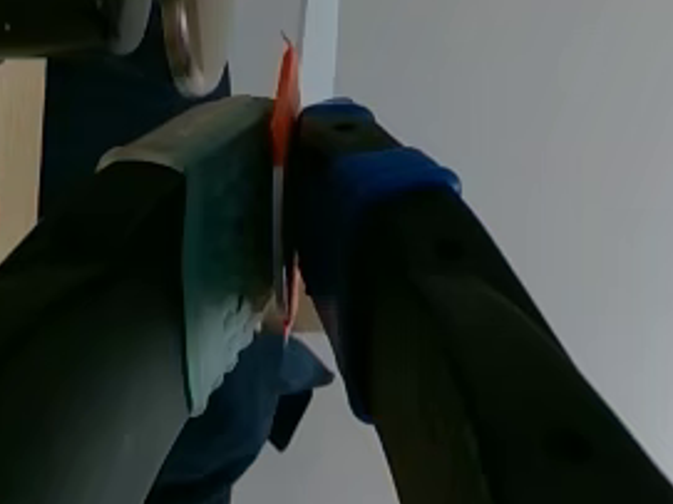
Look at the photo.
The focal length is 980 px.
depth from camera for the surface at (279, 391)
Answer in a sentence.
The surface at (279, 391) sits 68.2 cm from the camera.
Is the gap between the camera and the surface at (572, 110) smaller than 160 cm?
Yes
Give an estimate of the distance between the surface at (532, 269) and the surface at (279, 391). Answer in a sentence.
The actual distance between the surface at (532, 269) and the surface at (279, 391) is close to 61.2 cm.
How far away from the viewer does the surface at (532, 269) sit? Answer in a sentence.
The surface at (532, 269) is at a depth of 121.9 cm.
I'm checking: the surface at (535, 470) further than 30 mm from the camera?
Yes
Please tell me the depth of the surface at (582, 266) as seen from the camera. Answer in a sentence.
Measured from the camera, the surface at (582, 266) is 121.6 cm away.
